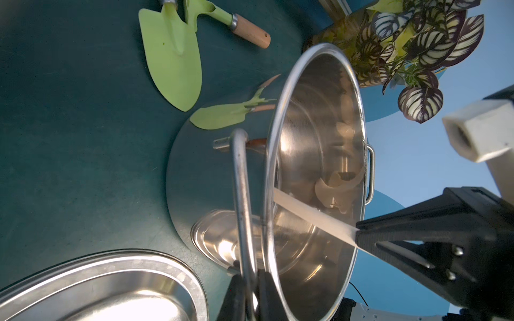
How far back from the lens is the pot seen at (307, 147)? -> ~30.7 cm
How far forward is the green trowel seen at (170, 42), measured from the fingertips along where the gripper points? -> ~18.9 cm
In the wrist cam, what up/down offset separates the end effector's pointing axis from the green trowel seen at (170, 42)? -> Up by 11.5 cm
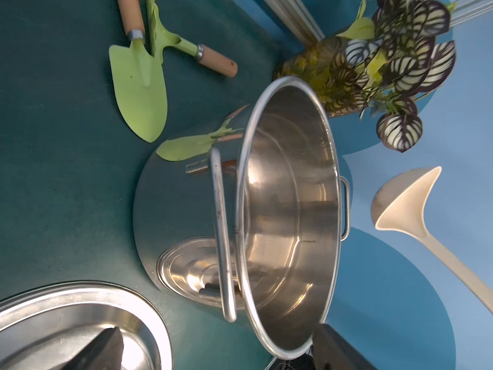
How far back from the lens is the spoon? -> ~25.4 cm
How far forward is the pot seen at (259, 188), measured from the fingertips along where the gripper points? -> ~26.3 cm
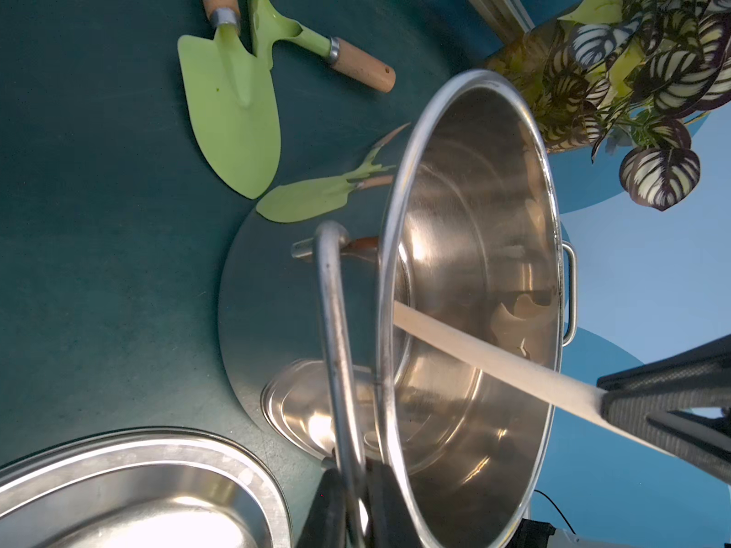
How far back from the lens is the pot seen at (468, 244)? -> ~29.6 cm
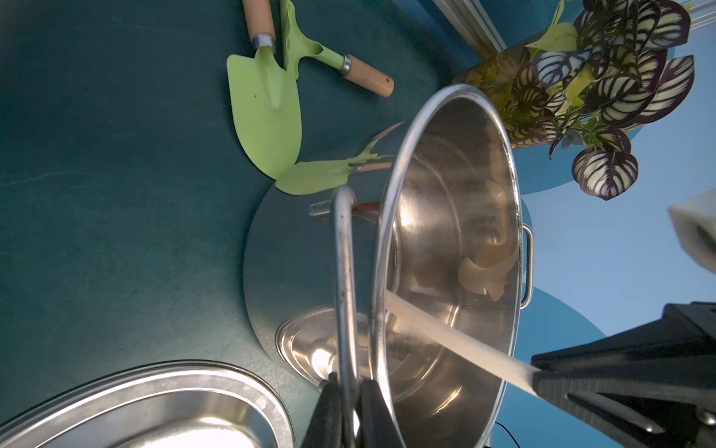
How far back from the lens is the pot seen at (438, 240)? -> ~31.2 cm
